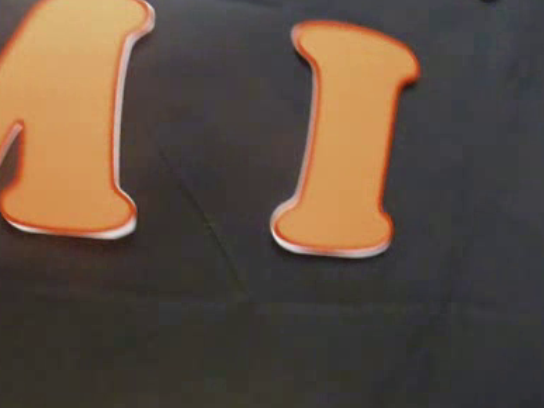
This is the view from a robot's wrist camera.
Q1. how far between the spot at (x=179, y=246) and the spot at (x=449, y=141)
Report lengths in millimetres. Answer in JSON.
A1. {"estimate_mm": 408}

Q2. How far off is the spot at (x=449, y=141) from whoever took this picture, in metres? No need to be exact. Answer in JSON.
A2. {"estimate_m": 0.61}

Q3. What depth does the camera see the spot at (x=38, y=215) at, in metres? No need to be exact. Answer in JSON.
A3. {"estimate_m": 0.45}

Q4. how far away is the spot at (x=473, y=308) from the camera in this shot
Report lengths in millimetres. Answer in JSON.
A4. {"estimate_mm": 665}

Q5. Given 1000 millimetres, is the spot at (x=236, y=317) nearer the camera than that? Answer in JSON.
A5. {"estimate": true}

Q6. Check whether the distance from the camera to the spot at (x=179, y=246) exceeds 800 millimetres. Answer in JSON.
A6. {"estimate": false}

